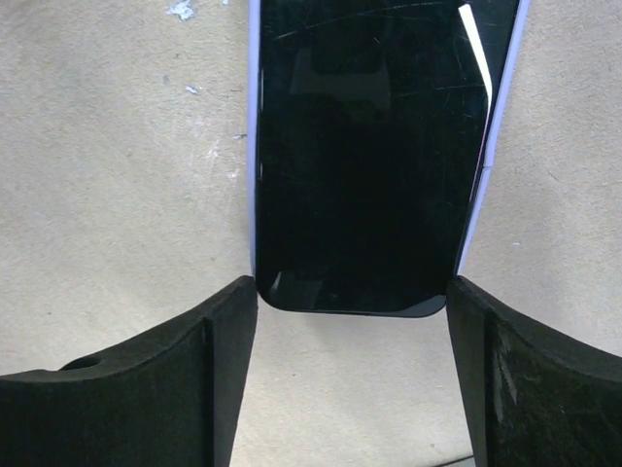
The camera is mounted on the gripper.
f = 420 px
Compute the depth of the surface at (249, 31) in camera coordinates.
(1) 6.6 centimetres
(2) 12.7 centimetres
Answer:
(2) 12.7 centimetres
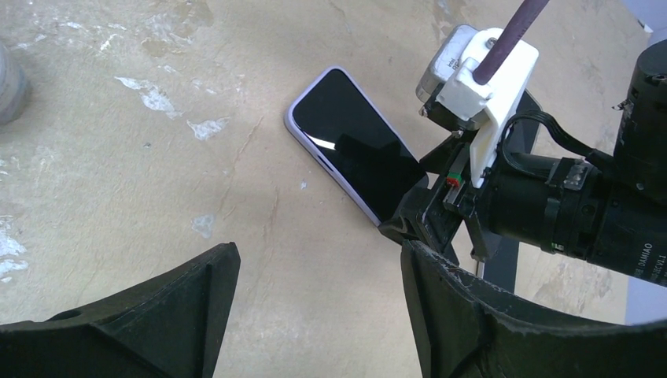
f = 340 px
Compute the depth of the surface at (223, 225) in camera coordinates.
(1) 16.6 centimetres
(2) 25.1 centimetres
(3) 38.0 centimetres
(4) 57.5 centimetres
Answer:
(2) 25.1 centimetres
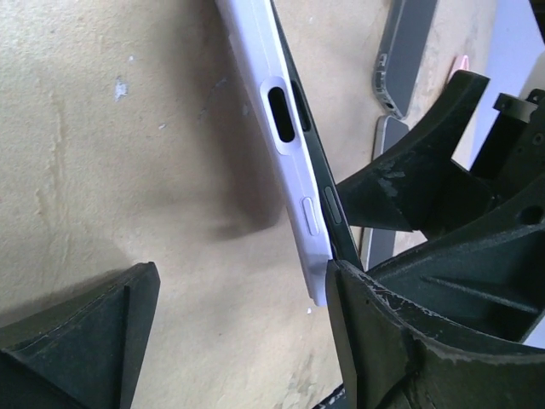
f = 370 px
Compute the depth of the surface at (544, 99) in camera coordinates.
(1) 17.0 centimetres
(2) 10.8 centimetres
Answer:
(1) 17.0 centimetres
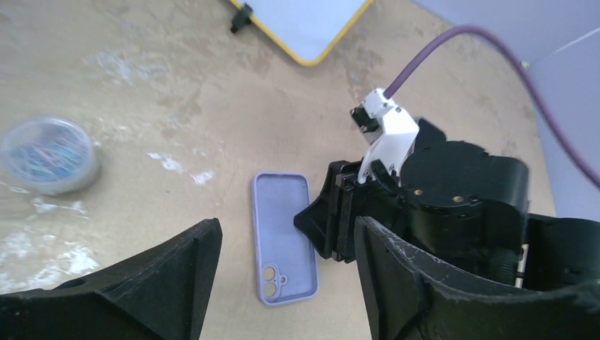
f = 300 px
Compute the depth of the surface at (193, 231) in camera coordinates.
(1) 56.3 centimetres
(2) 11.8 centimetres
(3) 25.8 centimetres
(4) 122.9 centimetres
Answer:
(2) 11.8 centimetres
